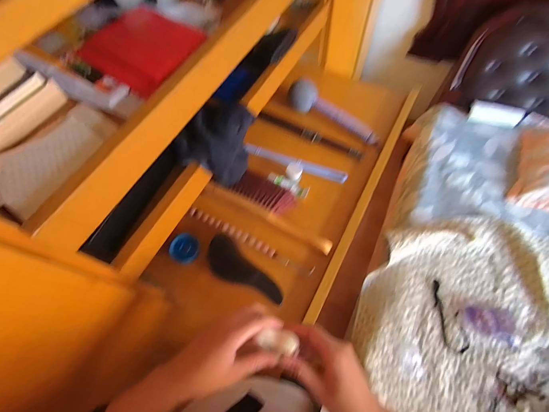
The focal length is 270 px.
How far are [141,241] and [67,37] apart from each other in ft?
0.982

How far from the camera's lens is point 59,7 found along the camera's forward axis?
0.674ft

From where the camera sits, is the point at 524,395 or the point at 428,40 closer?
the point at 524,395

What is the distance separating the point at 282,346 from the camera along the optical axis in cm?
34.9

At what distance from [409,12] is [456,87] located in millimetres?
416

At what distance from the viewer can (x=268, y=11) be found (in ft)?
1.433

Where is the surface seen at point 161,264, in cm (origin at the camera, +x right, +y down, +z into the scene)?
(-22.4, 11.5, 52.8)

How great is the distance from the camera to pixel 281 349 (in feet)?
1.140

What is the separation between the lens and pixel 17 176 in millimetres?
280

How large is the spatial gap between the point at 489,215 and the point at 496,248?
13.2 cm

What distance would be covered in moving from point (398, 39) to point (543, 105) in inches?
26.66

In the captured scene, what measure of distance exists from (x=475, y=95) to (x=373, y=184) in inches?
37.43

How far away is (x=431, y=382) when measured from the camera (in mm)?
793

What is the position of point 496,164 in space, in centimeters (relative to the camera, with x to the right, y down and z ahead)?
(88.1, -16.5, 106.4)

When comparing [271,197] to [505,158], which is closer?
[271,197]

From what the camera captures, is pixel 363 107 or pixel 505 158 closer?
pixel 505 158

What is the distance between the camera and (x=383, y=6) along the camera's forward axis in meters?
1.275

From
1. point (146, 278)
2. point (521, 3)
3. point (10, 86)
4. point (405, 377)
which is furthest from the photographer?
point (521, 3)

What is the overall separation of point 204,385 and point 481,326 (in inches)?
35.41

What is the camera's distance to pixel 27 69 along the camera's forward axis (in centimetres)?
30.4

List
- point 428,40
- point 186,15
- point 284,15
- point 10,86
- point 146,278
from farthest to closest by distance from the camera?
point 428,40
point 284,15
point 146,278
point 186,15
point 10,86

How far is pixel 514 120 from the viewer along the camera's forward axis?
1104 millimetres

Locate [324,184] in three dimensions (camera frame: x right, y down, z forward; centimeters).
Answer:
(11.6, -5.0, 61.6)
